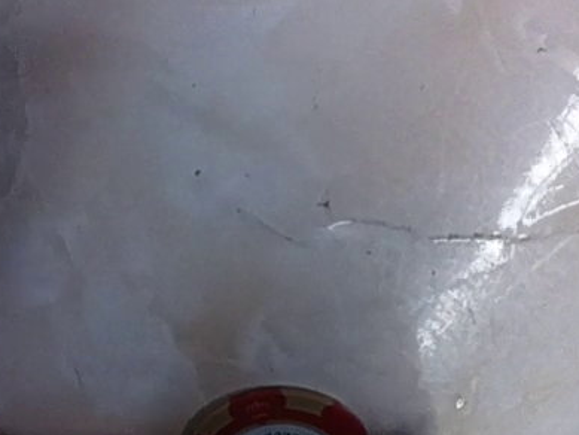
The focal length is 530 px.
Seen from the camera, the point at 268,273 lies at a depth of 9.6 centimeters.
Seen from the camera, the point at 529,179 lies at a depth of 9.6 centimeters.
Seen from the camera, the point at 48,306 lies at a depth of 9.5 centimeters.
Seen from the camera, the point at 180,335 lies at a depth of 9.6 centimeters.
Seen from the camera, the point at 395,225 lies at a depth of 9.6 centimeters.
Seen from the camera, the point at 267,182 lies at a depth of 9.4 centimeters.
